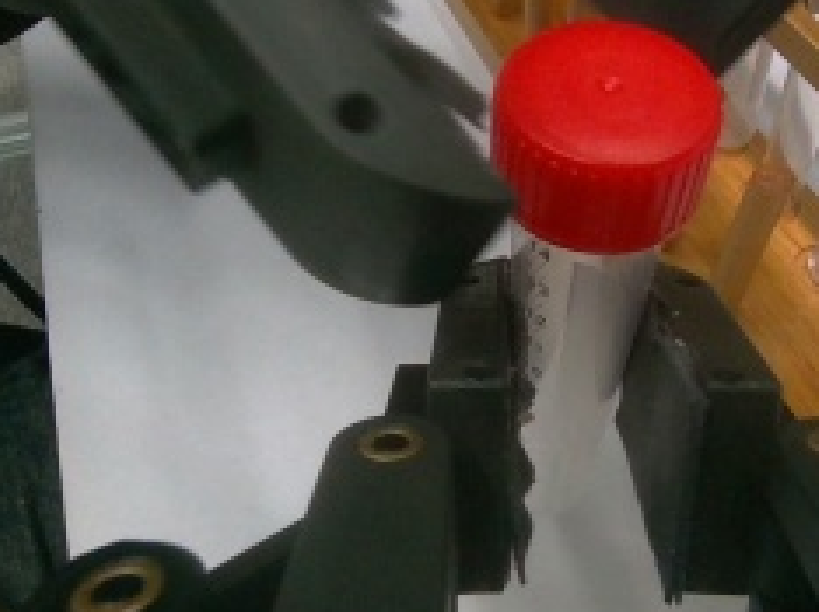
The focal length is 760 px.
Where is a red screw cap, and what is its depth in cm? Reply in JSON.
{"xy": [607, 103], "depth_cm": 5.6}
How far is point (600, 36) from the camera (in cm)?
6.0
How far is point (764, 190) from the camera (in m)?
0.170
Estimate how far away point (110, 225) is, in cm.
25.1
